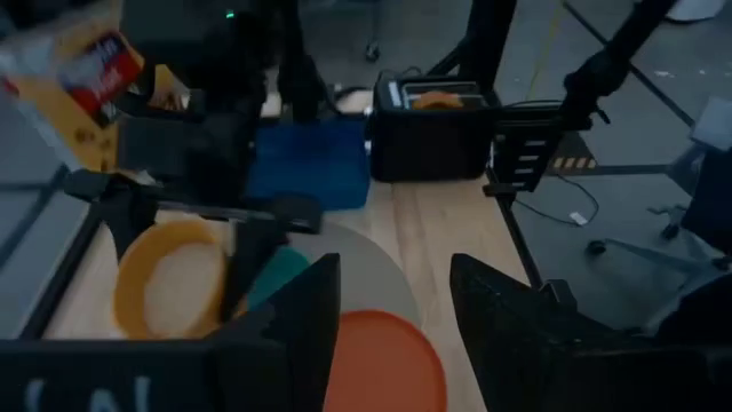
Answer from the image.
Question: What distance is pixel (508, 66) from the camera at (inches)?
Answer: Along the camera's viewing axis, pixel (508, 66) is 109.7 inches out.

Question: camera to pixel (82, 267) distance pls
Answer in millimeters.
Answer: From the viewpoint of this photo, pixel (82, 267) is 598 millimeters away.

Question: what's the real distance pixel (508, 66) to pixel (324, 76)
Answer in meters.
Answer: From pixel (508, 66) to pixel (324, 76) it is 1.388 meters.

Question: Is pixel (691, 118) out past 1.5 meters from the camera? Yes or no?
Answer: yes

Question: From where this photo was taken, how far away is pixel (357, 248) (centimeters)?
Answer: The distance between the lens and pixel (357, 248) is 62.8 centimeters.

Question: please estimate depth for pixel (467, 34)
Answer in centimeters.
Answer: In this image, the depth of pixel (467, 34) is roughly 69.3 centimeters.

